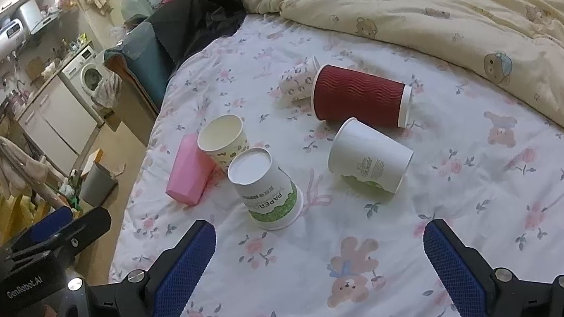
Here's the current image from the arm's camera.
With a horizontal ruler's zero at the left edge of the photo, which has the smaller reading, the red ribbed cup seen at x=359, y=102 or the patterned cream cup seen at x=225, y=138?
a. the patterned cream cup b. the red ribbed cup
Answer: a. the patterned cream cup
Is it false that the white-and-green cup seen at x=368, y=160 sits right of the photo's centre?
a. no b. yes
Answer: a. no
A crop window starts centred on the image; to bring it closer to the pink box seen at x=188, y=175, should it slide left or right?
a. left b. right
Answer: a. left
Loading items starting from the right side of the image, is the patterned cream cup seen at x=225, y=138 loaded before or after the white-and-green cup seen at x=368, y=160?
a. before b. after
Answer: b. after
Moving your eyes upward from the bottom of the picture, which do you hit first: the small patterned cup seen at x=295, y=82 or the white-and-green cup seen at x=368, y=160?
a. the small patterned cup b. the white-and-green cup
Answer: b. the white-and-green cup
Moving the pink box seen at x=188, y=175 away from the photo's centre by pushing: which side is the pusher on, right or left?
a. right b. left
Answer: a. right
